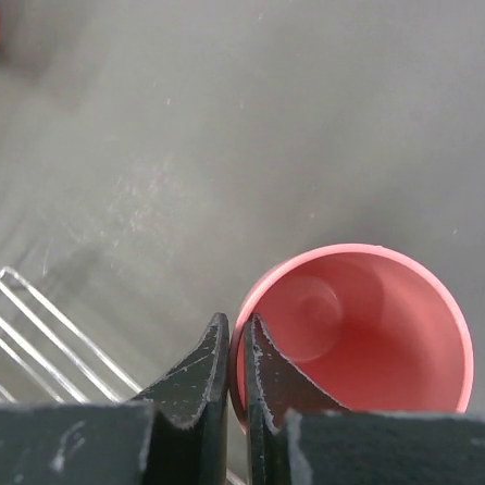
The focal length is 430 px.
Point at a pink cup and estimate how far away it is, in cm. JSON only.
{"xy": [360, 315], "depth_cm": 18.7}
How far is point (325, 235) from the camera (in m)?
0.239
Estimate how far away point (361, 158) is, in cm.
23.4
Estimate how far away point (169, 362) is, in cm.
26.3
